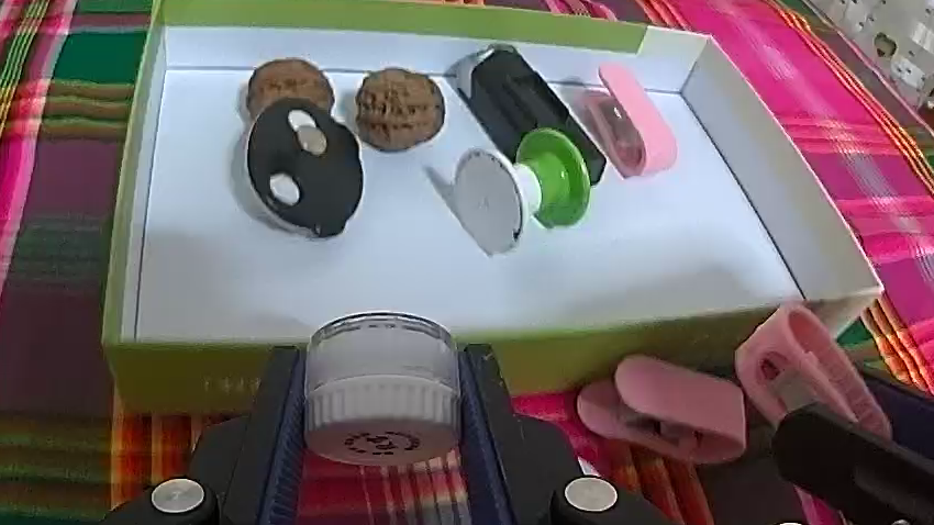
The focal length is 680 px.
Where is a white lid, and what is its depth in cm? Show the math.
Location: (378, 381)
Opposite edges: (304, 391), (459, 391)
Apparent span = 459 - 304 = 155 px
Physical span ≈ 2.5 cm
Distance = focal length · physical span / apparent span = 680 · 2.5 / 155 = 11.0 cm
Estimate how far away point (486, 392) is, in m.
0.102
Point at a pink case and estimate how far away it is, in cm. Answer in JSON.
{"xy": [640, 118], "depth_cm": 24.4}
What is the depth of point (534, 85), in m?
0.245
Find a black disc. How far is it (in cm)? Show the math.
Location: (301, 169)
Opposite edges: (247, 133), (359, 199)
Apparent span = √((359 - 247)² + (199 - 133)²) = 130 px
Physical span ≈ 4.0 cm
Distance = focal length · physical span / apparent span = 680 · 4.0 / 130 = 20.9 cm
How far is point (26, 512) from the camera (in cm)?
13.4
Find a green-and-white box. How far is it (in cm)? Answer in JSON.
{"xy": [656, 260], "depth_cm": 22.4}
